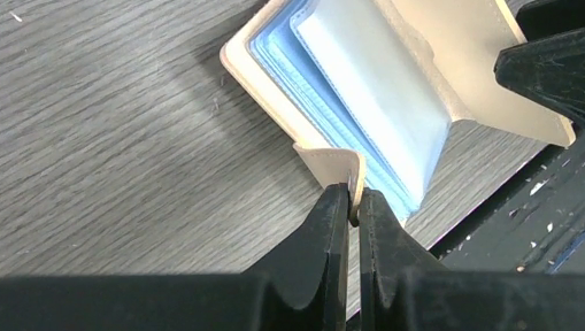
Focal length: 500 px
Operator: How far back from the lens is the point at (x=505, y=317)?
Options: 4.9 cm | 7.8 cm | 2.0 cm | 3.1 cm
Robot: 3.1 cm
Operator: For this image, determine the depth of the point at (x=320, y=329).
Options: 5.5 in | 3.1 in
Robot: 3.1 in
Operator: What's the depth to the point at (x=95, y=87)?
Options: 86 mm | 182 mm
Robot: 182 mm
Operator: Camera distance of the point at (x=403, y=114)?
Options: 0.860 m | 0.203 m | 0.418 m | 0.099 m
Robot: 0.203 m
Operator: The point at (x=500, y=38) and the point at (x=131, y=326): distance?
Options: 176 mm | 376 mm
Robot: 176 mm
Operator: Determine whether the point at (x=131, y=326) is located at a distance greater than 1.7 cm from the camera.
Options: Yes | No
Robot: Yes
